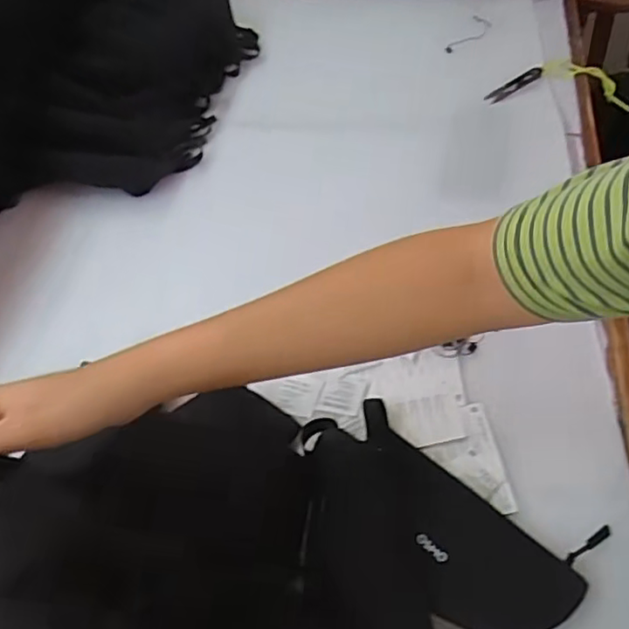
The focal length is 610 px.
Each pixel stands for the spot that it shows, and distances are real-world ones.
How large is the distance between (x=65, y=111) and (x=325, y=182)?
0.33 metres

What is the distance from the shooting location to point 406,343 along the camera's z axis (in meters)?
0.39

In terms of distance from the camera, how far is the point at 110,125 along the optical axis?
75.6cm

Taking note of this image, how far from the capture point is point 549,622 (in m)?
0.43

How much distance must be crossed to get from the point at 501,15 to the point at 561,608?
2.680 ft

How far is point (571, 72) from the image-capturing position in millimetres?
820

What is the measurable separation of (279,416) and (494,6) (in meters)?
0.73

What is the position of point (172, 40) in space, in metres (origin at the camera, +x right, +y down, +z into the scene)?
(-0.194, -0.377, 0.841)

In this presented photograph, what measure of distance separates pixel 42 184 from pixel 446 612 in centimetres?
64.9

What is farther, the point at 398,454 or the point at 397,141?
the point at 397,141

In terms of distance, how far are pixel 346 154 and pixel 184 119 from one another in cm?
21.9

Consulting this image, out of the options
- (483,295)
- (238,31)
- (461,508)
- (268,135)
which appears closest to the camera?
(483,295)

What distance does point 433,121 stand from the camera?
83.8cm

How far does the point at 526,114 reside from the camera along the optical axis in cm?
80.3

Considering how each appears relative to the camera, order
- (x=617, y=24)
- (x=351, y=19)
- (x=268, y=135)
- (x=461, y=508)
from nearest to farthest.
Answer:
(x=461, y=508), (x=268, y=135), (x=351, y=19), (x=617, y=24)

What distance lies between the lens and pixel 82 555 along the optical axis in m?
0.33

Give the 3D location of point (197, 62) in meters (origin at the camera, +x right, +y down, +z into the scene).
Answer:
(-0.161, -0.352, 0.852)

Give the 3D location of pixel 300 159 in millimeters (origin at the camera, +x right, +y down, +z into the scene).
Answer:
(-18, -211, 825)

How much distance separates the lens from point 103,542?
1.131ft

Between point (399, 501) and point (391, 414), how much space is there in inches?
3.46

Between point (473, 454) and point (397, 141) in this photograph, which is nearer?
point (473, 454)

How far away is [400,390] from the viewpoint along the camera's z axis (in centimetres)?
57.2
